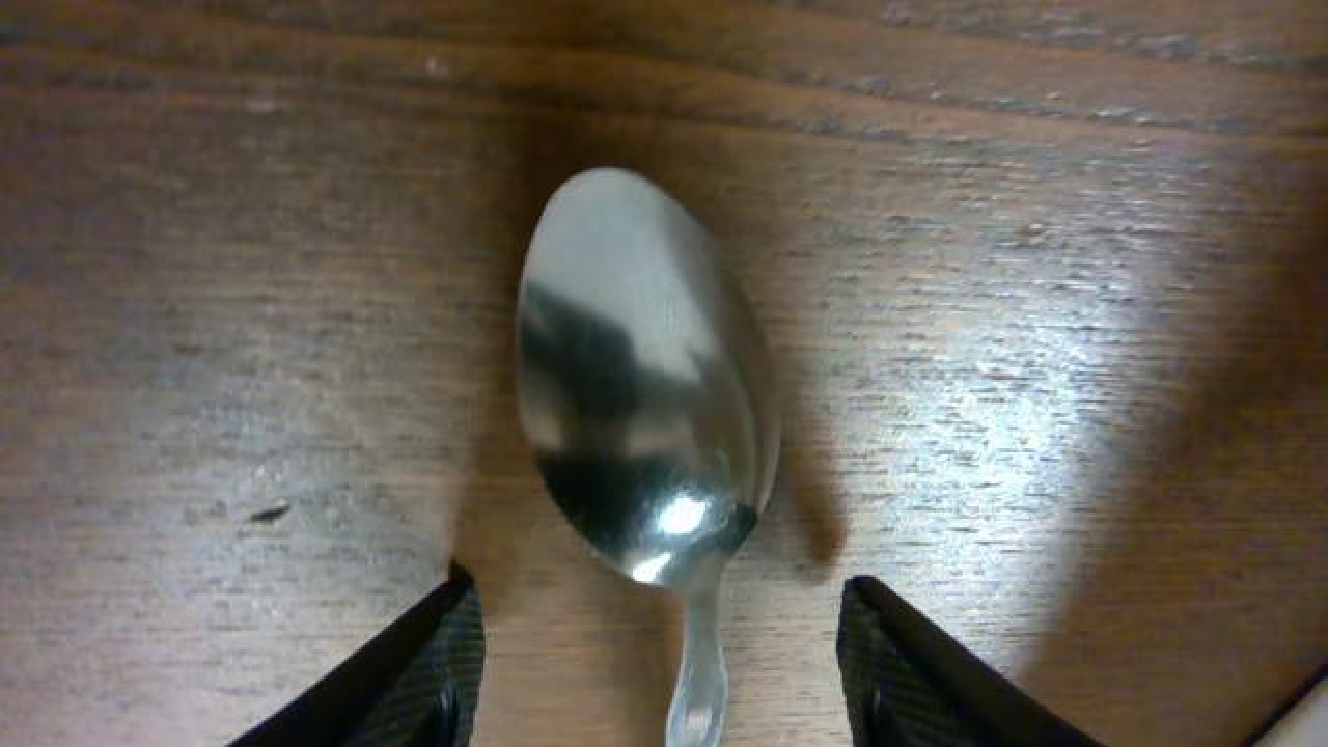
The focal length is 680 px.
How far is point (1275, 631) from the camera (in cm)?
11.6
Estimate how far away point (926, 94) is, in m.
0.06
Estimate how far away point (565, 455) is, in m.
0.07
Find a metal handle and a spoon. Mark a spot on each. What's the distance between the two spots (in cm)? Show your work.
Metal handle: at (712, 694), depth ≈ 10.3 cm
Spoon: at (644, 360), depth ≈ 6.5 cm
Offset in the image plane ≈ 5.1 cm
Depth offset = 10.3 - 6.5 = 3.8 cm
Distance = sqrt(offset in the image plane^2 + depth offset^2) = sqrt(5.1^2 + 3.8^2) = 6.4 cm
